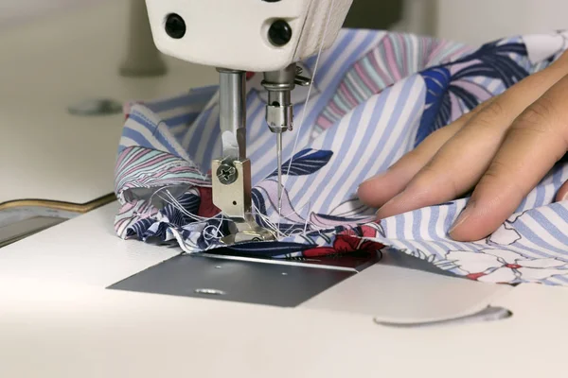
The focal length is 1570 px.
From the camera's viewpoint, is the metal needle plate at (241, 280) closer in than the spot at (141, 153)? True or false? True.
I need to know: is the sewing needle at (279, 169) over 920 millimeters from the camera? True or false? False.
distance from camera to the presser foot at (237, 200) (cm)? Somewhere near 55.3 centimeters.
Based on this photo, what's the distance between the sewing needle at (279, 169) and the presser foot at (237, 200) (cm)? roughly 1.9 centimeters
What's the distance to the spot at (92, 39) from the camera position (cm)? Somewhere near 66.1 centimeters.
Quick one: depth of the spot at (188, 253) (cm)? 55.5 centimeters.
